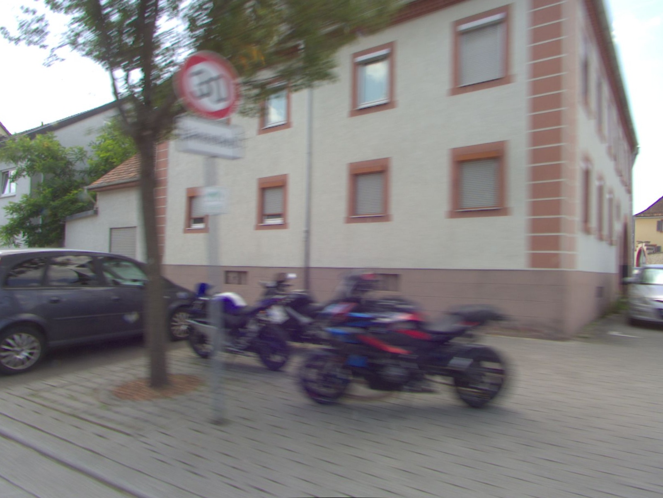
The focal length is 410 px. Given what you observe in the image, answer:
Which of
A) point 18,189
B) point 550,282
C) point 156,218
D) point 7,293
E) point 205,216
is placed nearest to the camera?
point 156,218

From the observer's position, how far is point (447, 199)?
882 centimetres

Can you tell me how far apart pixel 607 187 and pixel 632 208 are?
29.3ft

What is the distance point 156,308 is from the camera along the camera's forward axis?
188 inches

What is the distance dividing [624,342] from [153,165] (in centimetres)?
856

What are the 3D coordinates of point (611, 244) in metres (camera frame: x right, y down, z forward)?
(8.33, -0.14, 12.03)

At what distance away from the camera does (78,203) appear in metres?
17.7

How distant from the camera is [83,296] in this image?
604 centimetres

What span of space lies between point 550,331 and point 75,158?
915 inches

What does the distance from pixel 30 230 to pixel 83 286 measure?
14.4 meters

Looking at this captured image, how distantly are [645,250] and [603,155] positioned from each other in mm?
55739

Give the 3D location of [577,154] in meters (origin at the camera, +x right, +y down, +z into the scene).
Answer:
(4.90, -1.81, 8.10)

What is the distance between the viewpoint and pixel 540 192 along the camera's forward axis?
7.78m

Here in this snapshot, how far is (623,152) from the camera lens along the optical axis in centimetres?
1634

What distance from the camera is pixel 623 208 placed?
15.5m

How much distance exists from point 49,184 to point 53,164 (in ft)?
2.83

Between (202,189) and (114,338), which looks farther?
(202,189)

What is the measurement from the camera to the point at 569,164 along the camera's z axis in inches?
298

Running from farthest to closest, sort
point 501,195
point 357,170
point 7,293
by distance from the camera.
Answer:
point 357,170 → point 501,195 → point 7,293

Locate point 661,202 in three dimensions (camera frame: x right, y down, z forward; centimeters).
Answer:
(4779, -647, 5852)

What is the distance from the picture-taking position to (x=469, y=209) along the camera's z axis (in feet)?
28.3

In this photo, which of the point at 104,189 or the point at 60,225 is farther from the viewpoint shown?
the point at 60,225
